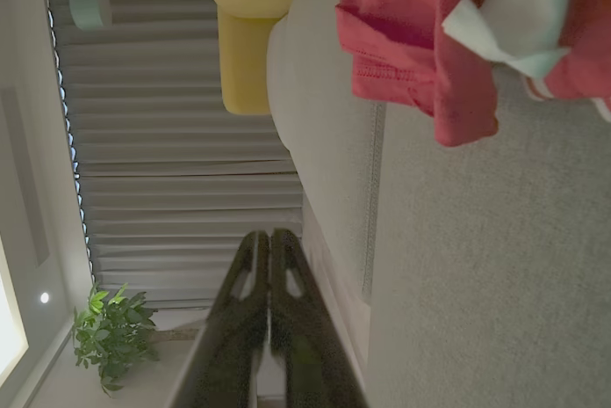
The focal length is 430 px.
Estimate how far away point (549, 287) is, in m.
0.17
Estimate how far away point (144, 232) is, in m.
4.02
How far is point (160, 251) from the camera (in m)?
4.09
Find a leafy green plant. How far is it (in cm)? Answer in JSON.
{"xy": [114, 326], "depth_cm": 338.0}
